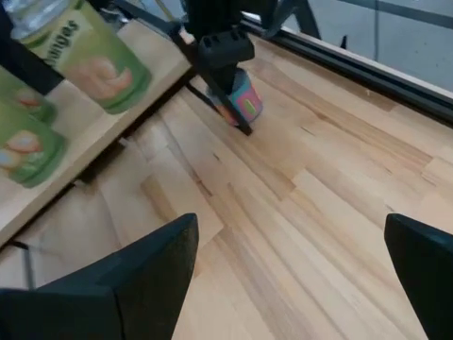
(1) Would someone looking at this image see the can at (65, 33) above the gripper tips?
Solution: Yes.
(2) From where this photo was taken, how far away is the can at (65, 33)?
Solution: Close to 255 millimeters.
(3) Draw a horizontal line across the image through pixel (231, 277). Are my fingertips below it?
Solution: No.
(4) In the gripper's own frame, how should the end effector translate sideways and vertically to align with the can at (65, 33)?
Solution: Move the gripper 180 millimeters left and 75 millimeters up.
